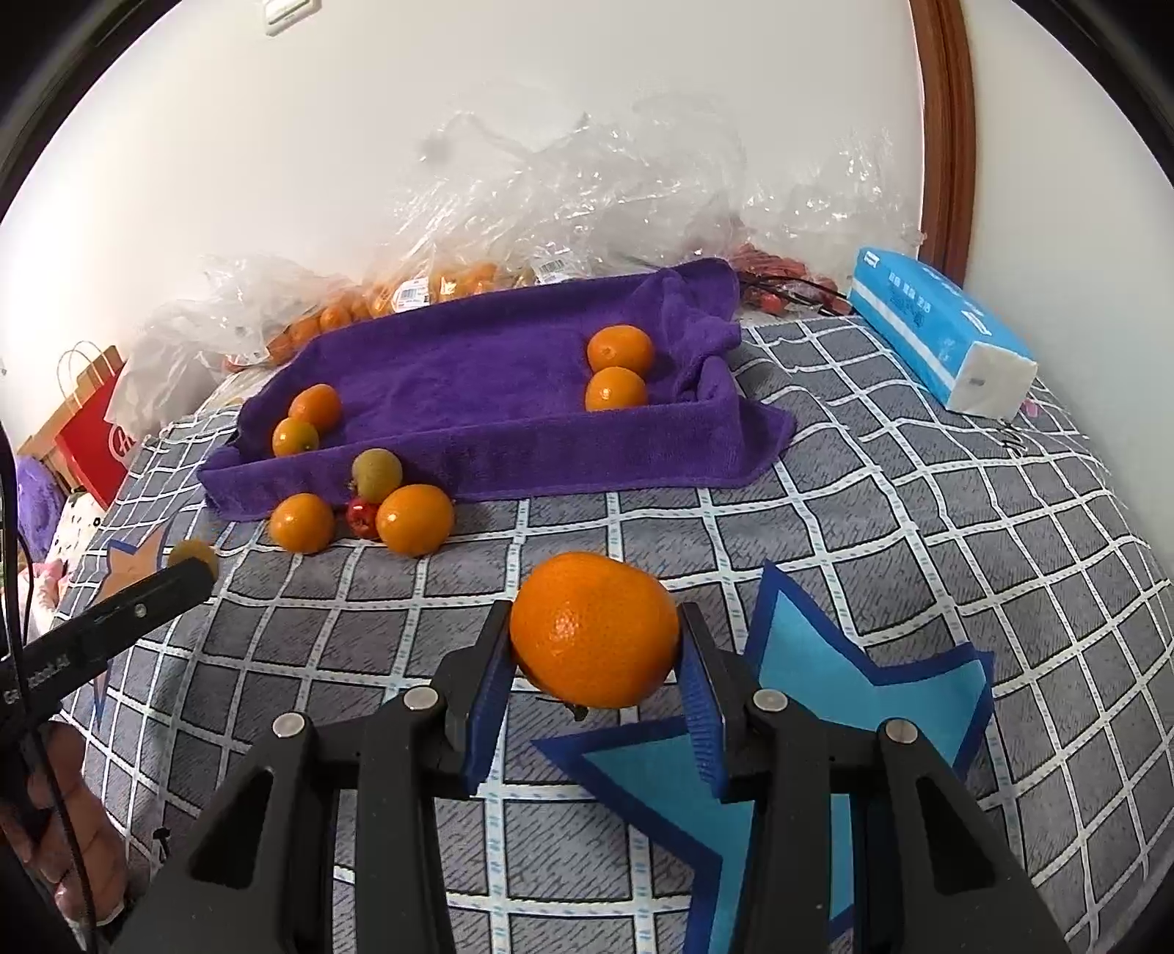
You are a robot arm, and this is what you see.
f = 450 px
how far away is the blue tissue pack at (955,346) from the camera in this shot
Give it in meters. 0.200 meters
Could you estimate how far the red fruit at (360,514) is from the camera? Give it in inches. 7.8 inches
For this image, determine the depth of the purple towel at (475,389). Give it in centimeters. 29.1 centimeters
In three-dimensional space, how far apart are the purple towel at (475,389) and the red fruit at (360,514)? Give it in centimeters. 12.8 centimeters
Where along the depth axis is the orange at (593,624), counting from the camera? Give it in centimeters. 9.5 centimeters
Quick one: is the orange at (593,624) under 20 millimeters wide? no
